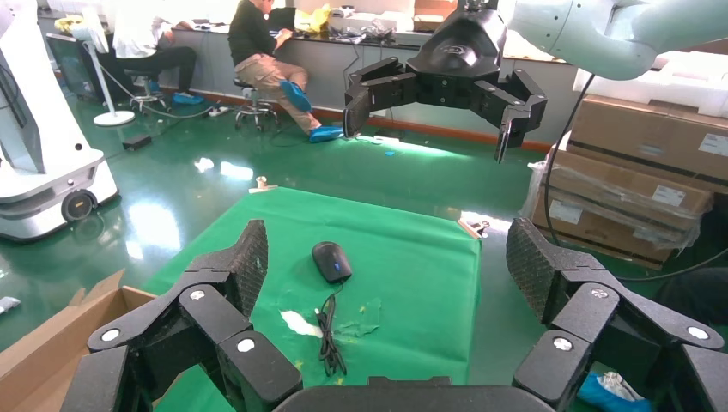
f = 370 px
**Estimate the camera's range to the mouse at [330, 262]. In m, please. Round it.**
Somewhere near 0.69 metres.

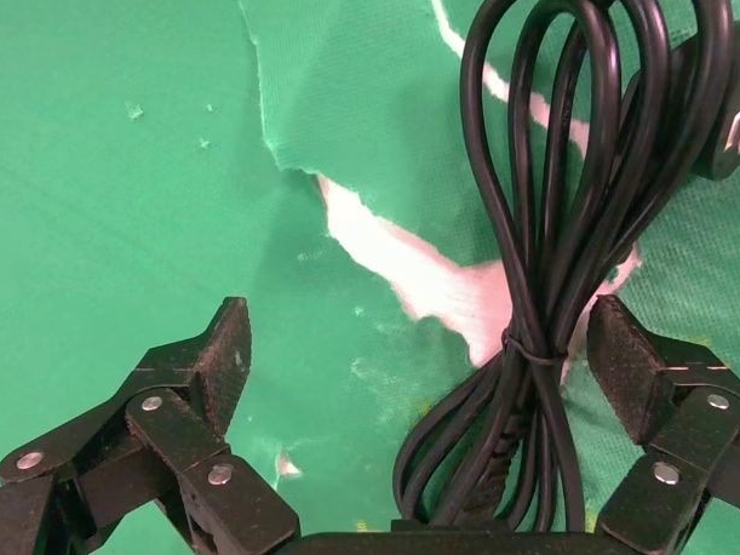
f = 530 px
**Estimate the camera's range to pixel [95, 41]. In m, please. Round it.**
Somewhere near 0.21 metres.

